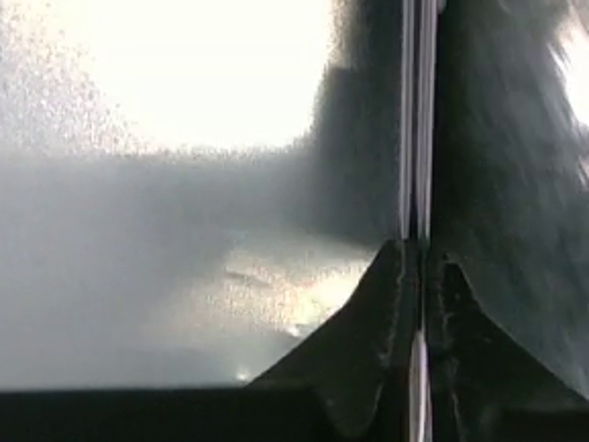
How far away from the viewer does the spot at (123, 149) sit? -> Around 5.7 inches.
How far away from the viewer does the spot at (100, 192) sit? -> Around 5.9 inches.
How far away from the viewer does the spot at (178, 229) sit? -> Around 6.0 inches.
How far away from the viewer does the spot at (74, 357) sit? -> Around 6.8 inches.
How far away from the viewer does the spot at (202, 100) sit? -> Around 5.5 inches.
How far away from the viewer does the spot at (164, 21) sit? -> Around 5.3 inches.
